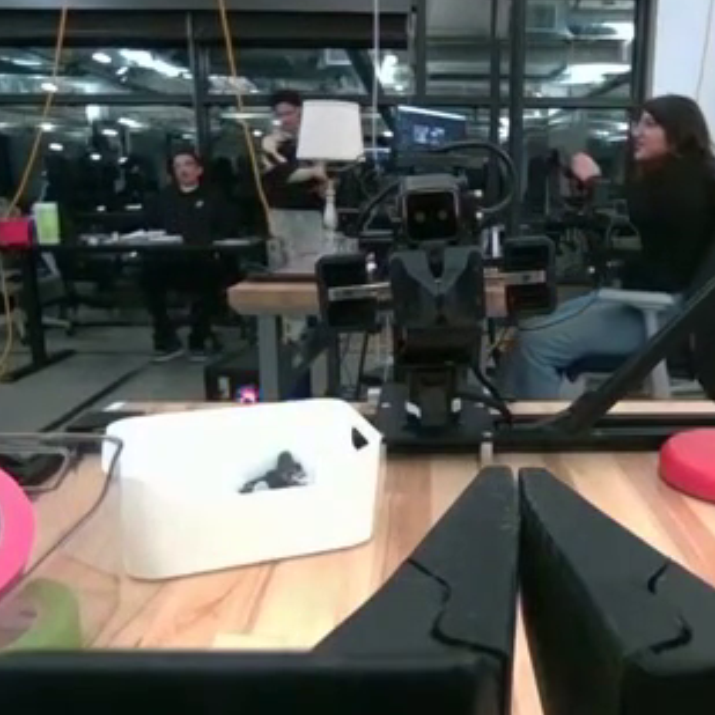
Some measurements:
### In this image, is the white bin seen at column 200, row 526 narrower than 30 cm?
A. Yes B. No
A

